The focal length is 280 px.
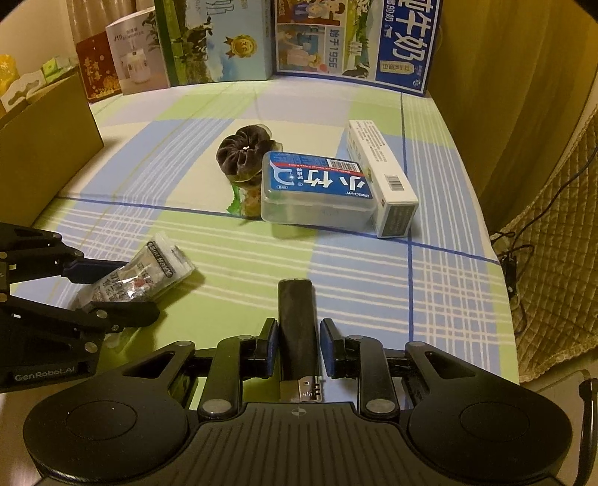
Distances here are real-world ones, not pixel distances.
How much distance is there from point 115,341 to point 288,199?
0.164 meters

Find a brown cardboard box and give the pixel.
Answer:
(45, 157)

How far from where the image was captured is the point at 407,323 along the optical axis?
0.583 ft

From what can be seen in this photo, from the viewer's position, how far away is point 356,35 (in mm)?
354

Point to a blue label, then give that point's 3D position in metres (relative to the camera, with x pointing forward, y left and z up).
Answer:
(318, 187), at (0.197, -0.014, 0.051)

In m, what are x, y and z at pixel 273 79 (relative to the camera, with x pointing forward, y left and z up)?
(0.438, 0.045, 0.331)

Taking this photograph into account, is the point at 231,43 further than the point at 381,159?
Yes

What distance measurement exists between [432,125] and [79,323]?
449mm

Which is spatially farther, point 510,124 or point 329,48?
point 510,124

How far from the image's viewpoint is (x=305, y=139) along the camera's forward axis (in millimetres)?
305

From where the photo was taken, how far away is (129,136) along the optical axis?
33.6cm

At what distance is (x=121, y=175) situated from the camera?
278mm

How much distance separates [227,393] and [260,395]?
0.085m

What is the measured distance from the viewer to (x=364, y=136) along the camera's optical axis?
24.1cm

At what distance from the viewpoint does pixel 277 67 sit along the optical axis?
1.435 ft

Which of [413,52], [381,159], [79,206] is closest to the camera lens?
[381,159]

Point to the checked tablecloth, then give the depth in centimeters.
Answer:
(374, 284), 19.6 centimeters

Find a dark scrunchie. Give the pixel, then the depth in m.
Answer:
(243, 153), 0.232 m

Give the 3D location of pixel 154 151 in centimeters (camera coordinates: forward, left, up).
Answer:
(30.4, 18.1, 13.7)

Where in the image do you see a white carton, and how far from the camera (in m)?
[381, 172], 0.208 m

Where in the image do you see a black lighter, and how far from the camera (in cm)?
[297, 322], 15.0 cm

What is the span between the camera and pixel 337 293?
0.629 feet

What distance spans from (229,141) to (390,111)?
256mm
